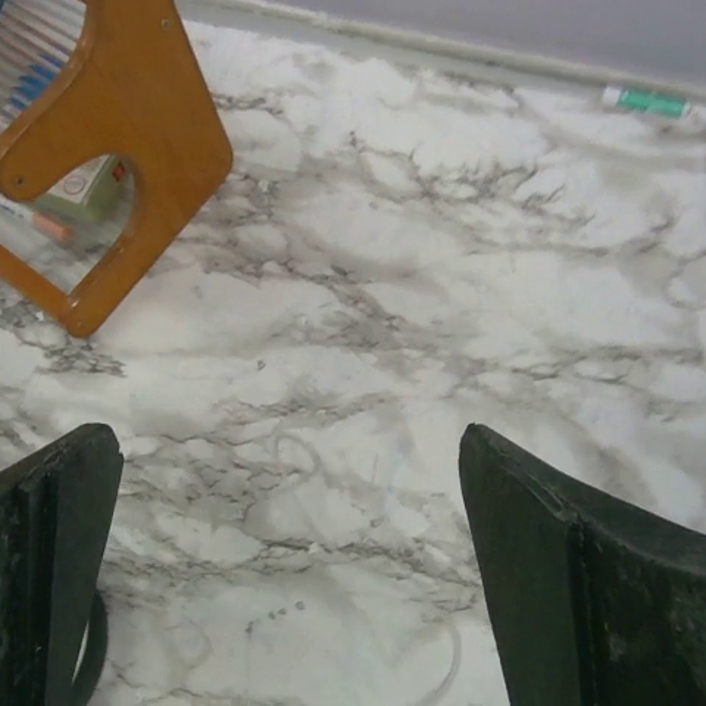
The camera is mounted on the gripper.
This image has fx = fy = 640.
1. How much space is there between your fingertips and the wooden rack seen at (125, 106)? No need to be exact.
I'd put it at 312 millimeters.
